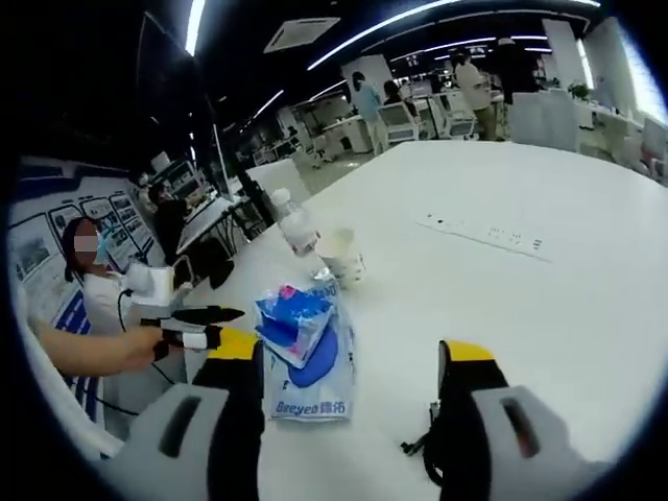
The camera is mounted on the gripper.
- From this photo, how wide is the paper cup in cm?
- 4.9 cm
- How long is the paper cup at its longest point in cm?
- 8.5 cm
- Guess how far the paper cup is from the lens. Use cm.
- 31.5 cm
